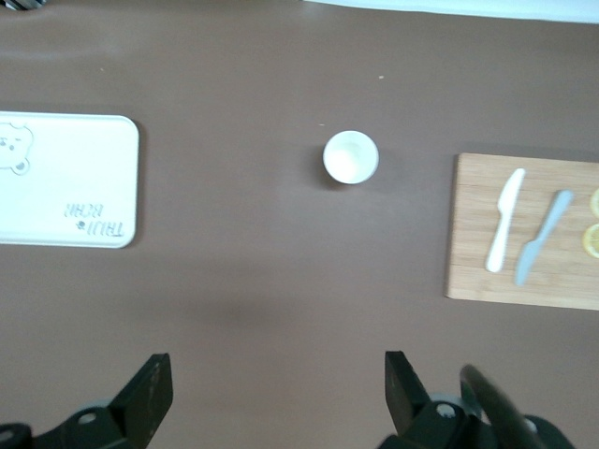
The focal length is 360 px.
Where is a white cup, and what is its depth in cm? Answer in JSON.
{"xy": [350, 156], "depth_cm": 54.0}
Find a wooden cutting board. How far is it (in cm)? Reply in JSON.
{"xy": [562, 280], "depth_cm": 58.5}
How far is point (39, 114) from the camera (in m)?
0.610
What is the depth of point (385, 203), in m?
0.603
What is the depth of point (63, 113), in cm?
61.2
